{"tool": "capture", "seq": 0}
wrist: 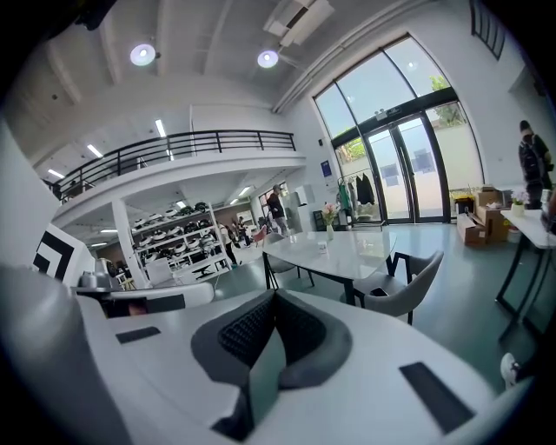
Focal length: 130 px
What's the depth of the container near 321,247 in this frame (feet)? It's about 2.8 ft away.
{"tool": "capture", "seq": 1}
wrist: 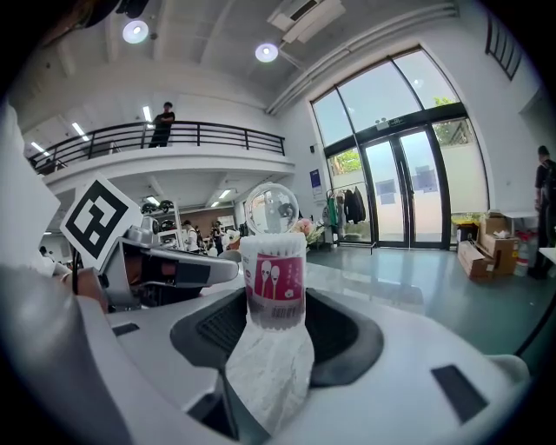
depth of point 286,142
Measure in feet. I'd estimate 12.6 ft.
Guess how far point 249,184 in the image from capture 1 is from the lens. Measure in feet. Somewhere near 16.7 ft.
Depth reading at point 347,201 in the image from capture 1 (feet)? It's about 9.0 ft away.
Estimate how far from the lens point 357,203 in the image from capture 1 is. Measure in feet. Its depth is about 8.5 ft.
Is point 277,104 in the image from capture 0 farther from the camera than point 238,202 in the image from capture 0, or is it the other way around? The more distant is point 238,202 in the image from capture 0.
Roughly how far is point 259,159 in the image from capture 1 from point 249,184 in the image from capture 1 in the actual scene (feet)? About 6.9 ft, straight-line.
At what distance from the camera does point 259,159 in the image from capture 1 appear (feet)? Looks like 10.2 ft.
